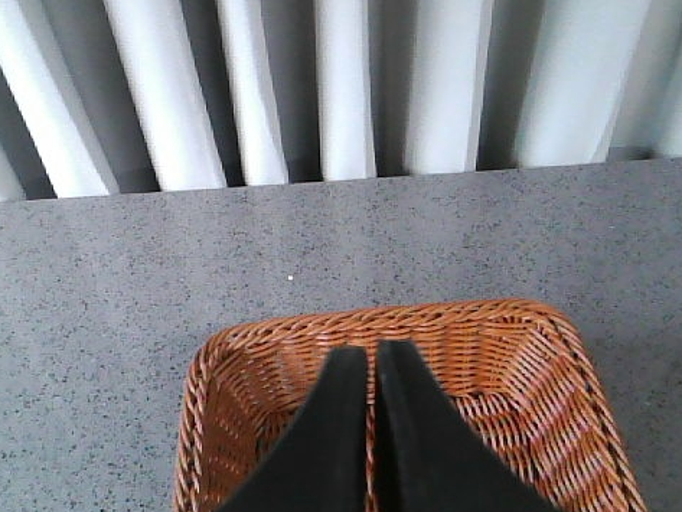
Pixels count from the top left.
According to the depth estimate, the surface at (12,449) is nineteen inches from the camera.
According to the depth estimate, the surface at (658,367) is twenty inches from the camera.
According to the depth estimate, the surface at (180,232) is twenty-four inches from the camera.
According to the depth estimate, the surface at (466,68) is twenty-two inches from the camera.
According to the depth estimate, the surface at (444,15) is twenty inches from the camera.
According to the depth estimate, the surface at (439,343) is eighteen inches from the camera.
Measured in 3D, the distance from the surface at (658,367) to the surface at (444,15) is twelve inches.
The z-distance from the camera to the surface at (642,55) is twenty-two inches.
